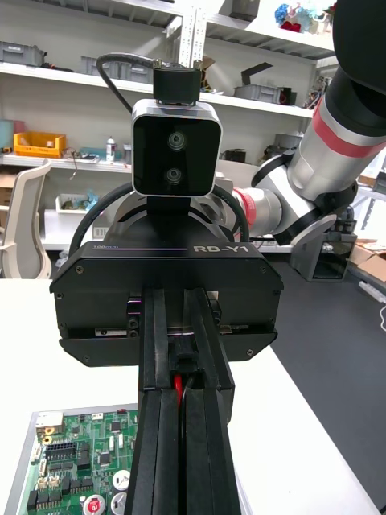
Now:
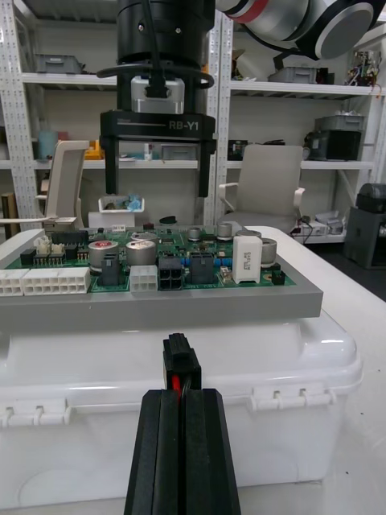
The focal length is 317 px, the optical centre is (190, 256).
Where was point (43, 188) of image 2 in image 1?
out of view
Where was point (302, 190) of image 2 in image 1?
hidden
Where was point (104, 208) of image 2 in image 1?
[61, 207]
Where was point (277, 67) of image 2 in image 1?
[244, 82]
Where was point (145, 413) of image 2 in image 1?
on the gripper
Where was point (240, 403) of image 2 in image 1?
out of view
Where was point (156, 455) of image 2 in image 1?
on the gripper
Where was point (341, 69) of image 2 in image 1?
[303, 89]
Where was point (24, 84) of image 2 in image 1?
out of view
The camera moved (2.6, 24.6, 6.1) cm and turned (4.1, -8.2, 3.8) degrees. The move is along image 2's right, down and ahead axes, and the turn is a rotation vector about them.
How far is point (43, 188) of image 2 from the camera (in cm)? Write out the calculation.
In image 1: out of view, so can't triangulate
Depth by eye ≈ 241.1 cm
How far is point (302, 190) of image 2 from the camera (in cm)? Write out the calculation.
In image 1: hidden, so can't triangulate
Depth by eye ≈ 230.6 cm
